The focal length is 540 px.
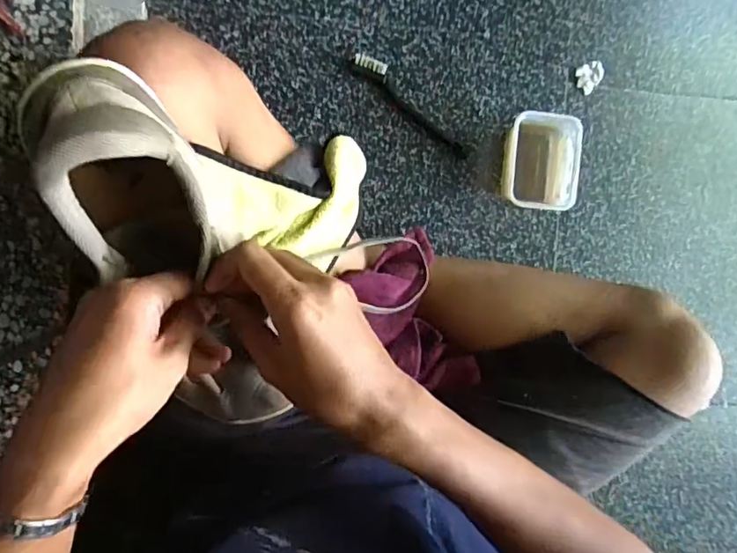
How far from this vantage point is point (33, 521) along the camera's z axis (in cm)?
26.2

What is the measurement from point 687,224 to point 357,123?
58.8 centimetres

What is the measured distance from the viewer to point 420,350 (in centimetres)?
52.3

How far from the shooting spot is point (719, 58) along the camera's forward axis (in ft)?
2.82

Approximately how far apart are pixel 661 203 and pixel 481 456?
0.69m

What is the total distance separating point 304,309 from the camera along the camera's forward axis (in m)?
0.31

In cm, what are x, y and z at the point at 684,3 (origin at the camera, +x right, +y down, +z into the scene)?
(49.7, -43.0, 84.6)

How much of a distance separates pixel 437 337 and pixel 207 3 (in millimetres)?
450

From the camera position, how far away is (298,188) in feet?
1.38

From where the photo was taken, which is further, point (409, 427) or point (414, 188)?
point (414, 188)

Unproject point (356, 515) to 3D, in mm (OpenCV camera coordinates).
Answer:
(-10, 192, 431)

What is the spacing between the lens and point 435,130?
64.7 cm

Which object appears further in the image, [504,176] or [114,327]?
[504,176]

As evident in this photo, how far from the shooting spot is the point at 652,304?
19.84 inches

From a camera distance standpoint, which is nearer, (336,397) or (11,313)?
(336,397)

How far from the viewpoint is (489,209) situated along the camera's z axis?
66.5 cm

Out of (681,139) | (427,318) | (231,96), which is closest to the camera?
(231,96)

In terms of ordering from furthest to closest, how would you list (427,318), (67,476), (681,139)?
(681,139) > (427,318) > (67,476)

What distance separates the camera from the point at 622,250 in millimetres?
859

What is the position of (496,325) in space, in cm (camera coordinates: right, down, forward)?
(12.6, 4.8, 53.1)

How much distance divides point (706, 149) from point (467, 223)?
49.6 centimetres

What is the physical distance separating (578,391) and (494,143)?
31.8cm

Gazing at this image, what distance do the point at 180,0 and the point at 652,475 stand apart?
976 millimetres
